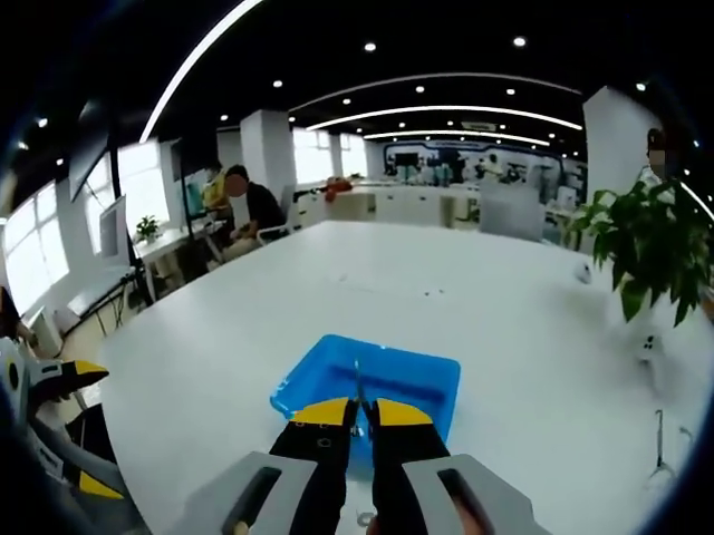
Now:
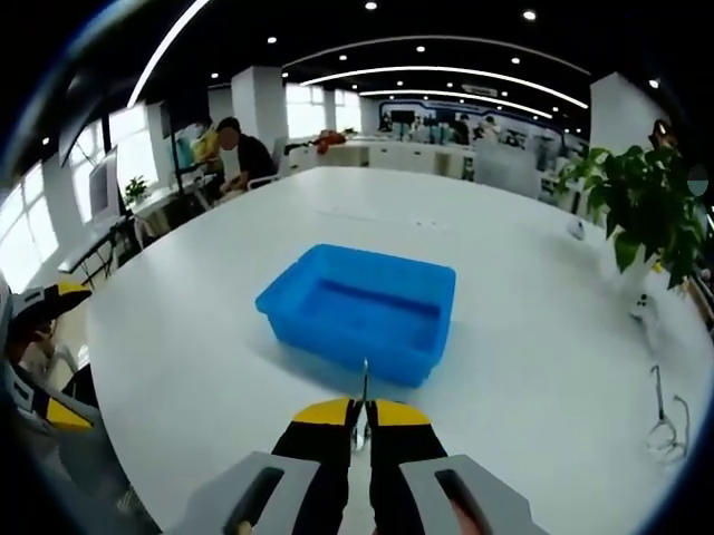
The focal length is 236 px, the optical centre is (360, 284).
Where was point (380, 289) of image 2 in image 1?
[389, 376]
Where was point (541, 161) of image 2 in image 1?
[543, 192]
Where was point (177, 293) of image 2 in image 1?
[191, 364]
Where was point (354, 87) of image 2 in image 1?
[358, 130]
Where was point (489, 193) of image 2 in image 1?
[495, 244]
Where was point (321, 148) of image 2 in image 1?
[329, 196]
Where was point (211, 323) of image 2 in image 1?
[227, 402]
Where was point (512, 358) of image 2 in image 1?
[512, 435]
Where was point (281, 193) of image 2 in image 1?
[290, 253]
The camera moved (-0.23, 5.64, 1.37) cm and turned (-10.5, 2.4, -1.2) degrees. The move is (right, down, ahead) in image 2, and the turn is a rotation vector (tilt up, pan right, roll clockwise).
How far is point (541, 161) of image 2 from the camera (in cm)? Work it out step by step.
Same point in image 1: (543, 192)
Lens distortion: too large to triangulate
Estimated depth ≈ 197.8 cm
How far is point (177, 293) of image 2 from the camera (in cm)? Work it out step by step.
Same point in image 1: (191, 364)
Lens distortion: too large to triangulate
Estimated depth ≈ 30.1 cm
